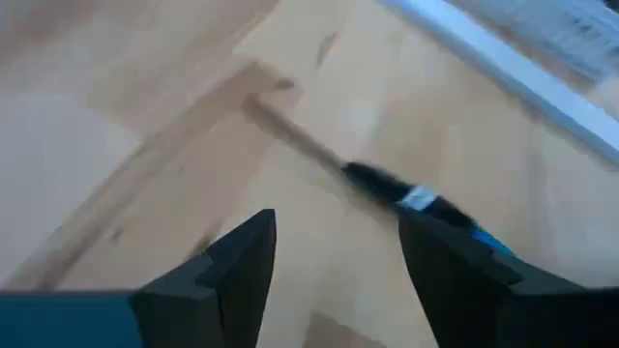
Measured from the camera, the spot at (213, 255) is 0.07 metres away.
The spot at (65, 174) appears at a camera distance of 0.10 metres.
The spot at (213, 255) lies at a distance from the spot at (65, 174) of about 0.06 metres.
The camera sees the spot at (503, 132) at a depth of 0.21 metres.
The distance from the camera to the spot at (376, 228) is 0.13 metres.
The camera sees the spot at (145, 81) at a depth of 0.12 metres.
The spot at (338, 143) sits 0.15 metres from the camera.
